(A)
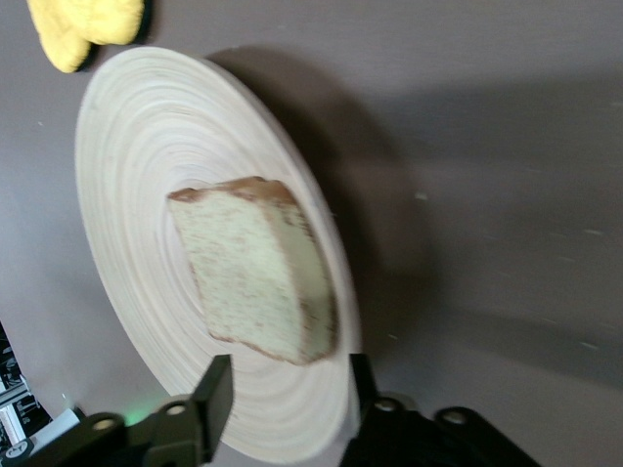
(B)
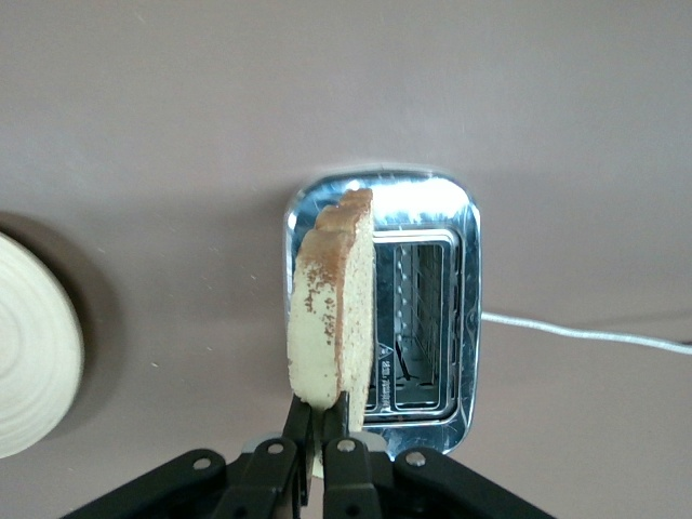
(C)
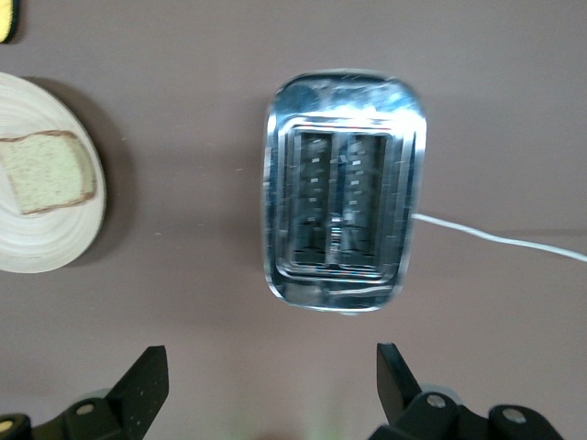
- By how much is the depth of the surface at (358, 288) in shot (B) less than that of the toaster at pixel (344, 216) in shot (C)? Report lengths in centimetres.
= 18.9
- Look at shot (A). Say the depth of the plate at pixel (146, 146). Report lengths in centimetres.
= 29.0
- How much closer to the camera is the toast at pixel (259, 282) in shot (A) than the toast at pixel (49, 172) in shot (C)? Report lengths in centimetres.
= 30.0
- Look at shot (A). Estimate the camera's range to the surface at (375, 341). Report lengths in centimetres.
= 23.7
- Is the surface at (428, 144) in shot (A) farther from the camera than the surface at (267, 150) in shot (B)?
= nope
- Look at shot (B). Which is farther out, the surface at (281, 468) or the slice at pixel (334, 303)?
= slice at pixel (334, 303)
